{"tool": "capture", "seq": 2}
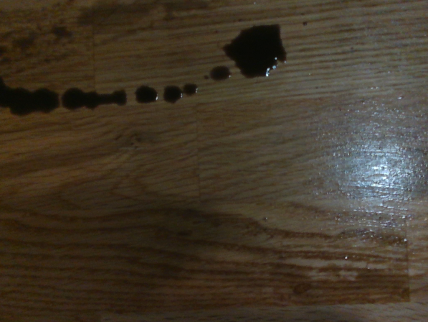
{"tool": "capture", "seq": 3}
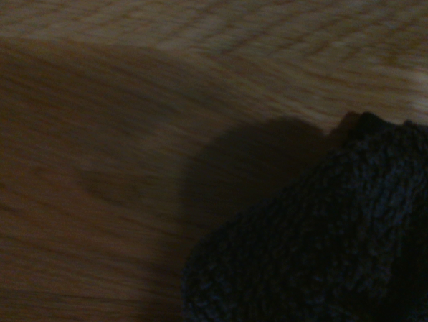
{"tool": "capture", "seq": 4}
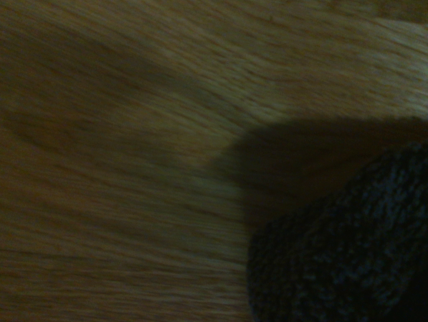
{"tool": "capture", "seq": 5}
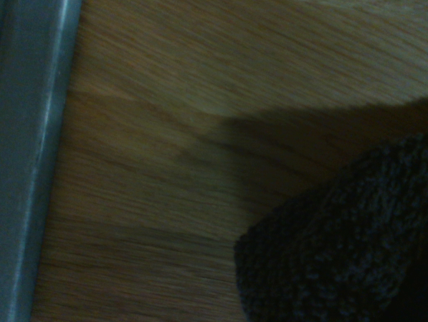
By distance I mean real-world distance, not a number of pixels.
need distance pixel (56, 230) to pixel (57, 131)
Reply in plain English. From pixel (56, 230) to pixel (57, 131) it is 3.9 centimeters.
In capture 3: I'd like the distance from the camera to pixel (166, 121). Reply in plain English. The depth at pixel (166, 121) is 17.5 centimeters.
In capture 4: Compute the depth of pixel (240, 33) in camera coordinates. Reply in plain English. Looking through the camera, pixel (240, 33) is about 16.5 centimeters away.
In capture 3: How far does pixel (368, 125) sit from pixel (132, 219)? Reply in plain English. A straight line from pixel (132, 219) to pixel (368, 125) would be 10.0 centimeters long.
